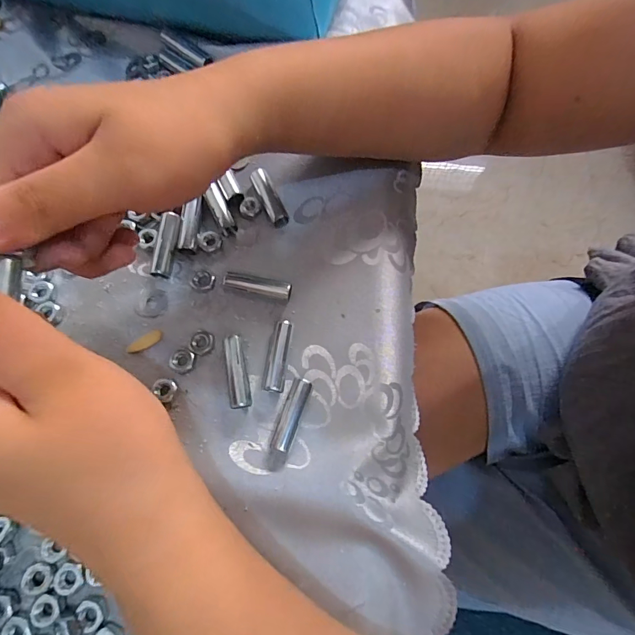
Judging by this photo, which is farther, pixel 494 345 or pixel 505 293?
pixel 505 293

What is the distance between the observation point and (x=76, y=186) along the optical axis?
129 mm

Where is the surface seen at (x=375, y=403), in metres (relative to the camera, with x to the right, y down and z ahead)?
(0.032, 0.047, 0.219)

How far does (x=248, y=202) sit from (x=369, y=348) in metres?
0.120

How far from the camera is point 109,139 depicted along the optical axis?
0.437 ft

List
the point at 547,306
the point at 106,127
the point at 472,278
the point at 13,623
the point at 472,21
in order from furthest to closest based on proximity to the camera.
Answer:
the point at 472,278
the point at 547,306
the point at 472,21
the point at 13,623
the point at 106,127

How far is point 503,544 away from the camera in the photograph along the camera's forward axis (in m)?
0.346

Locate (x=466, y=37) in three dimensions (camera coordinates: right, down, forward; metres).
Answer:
(0.089, -0.168, 0.238)

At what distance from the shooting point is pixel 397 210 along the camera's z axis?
0.261 meters

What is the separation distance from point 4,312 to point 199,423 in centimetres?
11.5

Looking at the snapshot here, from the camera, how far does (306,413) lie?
8.55 inches

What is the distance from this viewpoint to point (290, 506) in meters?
0.197

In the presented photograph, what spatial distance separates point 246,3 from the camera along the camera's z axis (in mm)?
248

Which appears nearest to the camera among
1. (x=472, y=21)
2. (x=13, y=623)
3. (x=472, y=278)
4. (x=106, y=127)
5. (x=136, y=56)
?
(x=106, y=127)

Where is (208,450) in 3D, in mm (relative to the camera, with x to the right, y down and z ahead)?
(-58, 70, 209)

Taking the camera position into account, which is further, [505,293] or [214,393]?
[505,293]

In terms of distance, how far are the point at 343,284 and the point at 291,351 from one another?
5.2 centimetres

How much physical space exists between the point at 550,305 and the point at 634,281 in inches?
2.81

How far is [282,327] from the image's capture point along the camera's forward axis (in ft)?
0.730

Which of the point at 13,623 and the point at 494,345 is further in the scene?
the point at 494,345

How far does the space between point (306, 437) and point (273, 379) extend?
3.6cm

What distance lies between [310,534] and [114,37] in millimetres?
363

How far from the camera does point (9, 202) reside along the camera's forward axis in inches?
4.91
